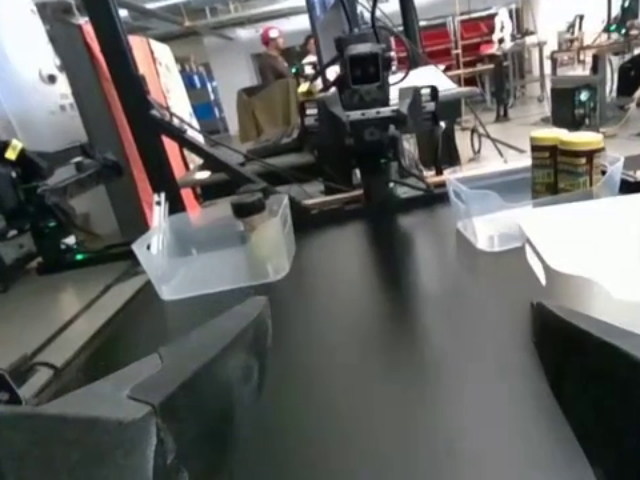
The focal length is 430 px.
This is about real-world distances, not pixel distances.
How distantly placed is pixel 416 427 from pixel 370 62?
451 millimetres

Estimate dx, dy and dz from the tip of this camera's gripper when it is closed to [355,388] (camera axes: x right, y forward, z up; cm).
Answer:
(0.7, 24.1, -10.1)

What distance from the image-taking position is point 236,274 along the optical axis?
0.586 metres

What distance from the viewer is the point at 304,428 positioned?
12.67 inches

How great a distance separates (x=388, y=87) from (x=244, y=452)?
0.464 meters

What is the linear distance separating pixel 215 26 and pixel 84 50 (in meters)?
1.988

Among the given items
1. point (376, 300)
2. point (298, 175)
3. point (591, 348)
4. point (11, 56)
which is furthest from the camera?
point (11, 56)

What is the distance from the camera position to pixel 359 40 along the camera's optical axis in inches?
23.64

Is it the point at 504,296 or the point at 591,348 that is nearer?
the point at 591,348

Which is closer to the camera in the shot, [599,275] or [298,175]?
[599,275]

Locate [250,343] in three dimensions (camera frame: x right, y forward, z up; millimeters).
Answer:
(-15, 95, -22)

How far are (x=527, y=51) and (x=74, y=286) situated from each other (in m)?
5.127

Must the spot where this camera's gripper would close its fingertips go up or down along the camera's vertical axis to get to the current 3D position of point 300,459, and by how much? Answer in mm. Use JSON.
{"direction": "down", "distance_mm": 131}

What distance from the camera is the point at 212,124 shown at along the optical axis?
176.20 inches

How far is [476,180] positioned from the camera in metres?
0.637

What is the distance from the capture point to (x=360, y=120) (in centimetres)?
56.6

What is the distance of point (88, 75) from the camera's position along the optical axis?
256.1cm

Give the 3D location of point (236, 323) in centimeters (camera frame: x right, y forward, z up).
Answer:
(-1.7, 9.1, -1.7)

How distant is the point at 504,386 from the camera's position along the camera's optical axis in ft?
1.013

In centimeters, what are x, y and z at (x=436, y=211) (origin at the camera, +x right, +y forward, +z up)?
(19.2, 69.0, 4.7)

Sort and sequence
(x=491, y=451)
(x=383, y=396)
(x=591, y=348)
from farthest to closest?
(x=383, y=396), (x=491, y=451), (x=591, y=348)

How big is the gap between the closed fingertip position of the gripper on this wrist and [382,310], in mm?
352

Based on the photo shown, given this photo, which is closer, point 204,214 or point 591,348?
point 591,348

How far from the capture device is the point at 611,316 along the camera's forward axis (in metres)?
0.277

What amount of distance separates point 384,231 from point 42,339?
18.96 inches

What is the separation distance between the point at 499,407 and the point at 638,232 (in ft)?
0.747

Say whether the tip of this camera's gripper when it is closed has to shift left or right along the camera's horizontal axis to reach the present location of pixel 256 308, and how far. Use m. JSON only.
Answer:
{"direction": "left", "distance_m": 0.036}
